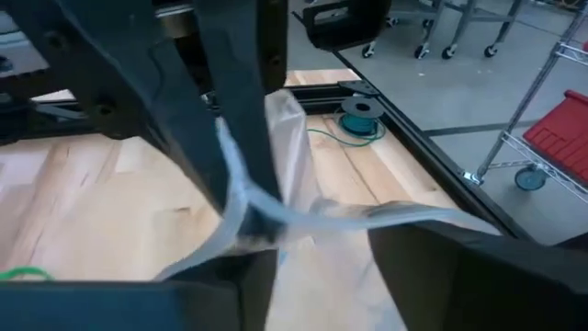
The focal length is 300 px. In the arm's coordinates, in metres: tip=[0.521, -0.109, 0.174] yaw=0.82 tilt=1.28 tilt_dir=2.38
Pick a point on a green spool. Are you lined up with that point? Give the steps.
Green spool: at (360, 114)
Spot straight below the gripper: below the image
Offset right in the image ≈ 0.093 m
Offset up in the image ≈ 0.340 m
Image right, in the arm's axes = (cos(yaw), sin(yaw)) = (cos(0.82), sin(0.82)) = (0.682, 0.731)
Image up, in the arm's axes = (-sin(yaw), cos(yaw)) = (-0.731, 0.682)
Move = offset right * image right + offset up * image up = 0.093 * (0.682, 0.731) + 0.340 * (-0.731, 0.682) = (-0.185, 0.300) m
Goal = tip + move = (0.521, -0.109) + (-0.185, 0.300) = (0.336, 0.191) m
Distance to move = sqrt((-0.185)^2 + 0.300^2) = 0.352 m
Lined up (within 0.02 m)? 0.352 >= 0.02, so no
